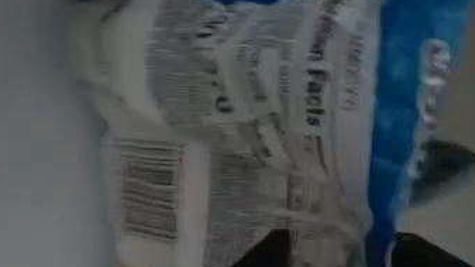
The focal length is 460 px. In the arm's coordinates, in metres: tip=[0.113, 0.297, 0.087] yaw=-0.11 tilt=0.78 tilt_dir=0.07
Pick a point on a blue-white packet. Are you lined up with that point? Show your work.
Blue-white packet: pixel (274, 126)
Going straight down, the gripper lands at: (347, 251)
Gap right in the picture ≈ -0.009 m
Gap up in the picture ≈ 0.030 m
Picture right, in the arm's axes = (cos(yaw), sin(yaw)) = (cos(-0.11), sin(-0.11)) = (0.994, -0.110)
Picture up, in the arm's axes = (-sin(yaw), cos(yaw)) = (0.110, 0.994)
Move = gap right × picture right + gap up × picture up = -0.009 × (0.994, -0.110) + 0.030 × (0.110, 0.994) = (-0.006, 0.031) m
New position = tip + move = (0.113, 0.297) + (-0.006, 0.031) = (0.107, 0.328) m
Length of the move = √((-0.006)² + 0.031²) = 0.032 m
Lined up (within 0.02 m)? 0.032 ≥ 0.02, so no
